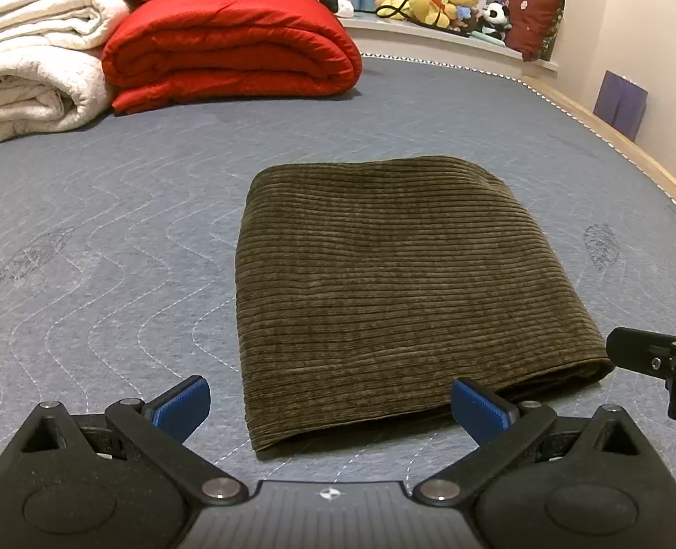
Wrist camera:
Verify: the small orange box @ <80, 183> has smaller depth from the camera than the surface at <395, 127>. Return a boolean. Small orange box not found
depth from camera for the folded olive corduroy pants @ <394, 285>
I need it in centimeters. 28.8 cm
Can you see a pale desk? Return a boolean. False
